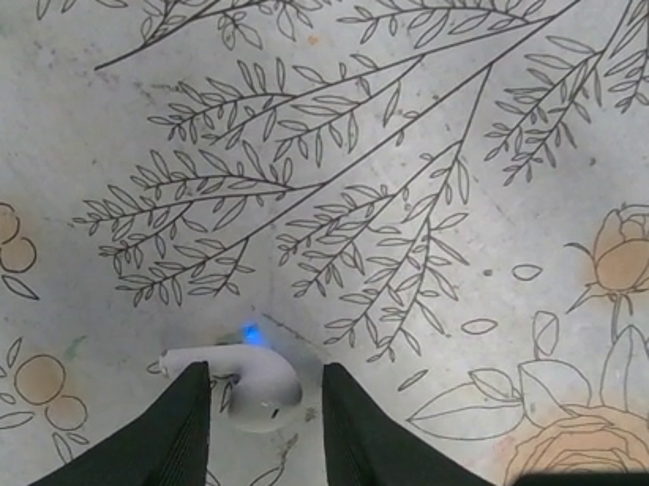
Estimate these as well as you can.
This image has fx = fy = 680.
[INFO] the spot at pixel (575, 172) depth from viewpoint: 148 mm.
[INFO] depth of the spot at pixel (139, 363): 151 mm.
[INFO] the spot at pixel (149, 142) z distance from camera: 145 mm.
